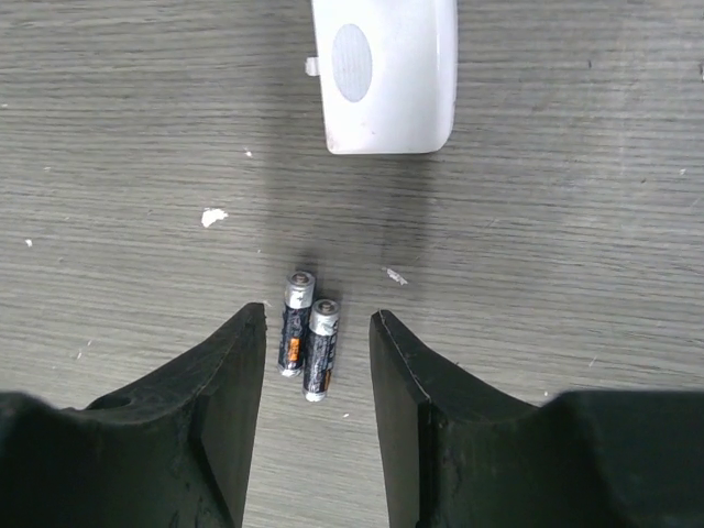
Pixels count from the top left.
**Question:** How far is point column 684, row 41 from where the picture was taken in cm? No need to be exact.
**Answer:** 12

**Question:** I'd like the distance from the camera to point column 200, row 317. Measure in cm. No need to be exact.
**Answer:** 18

**Question:** What distance separates point column 414, row 402 from the camera in cm? No need to be exact.
**Answer:** 8

**Question:** Report the depth difference of point column 167, row 312 with respect to point column 565, row 261. Measure in cm. No need to be exact.
**Answer:** 4

**Question:** Based on this photo, what's the distance between point column 684, row 41 and point column 200, row 317 in cm? No need to be exact.
**Answer:** 17

**Question:** From where this photo was taken, how far away is point column 451, row 367 in cm? No need to be exact.
**Answer:** 10

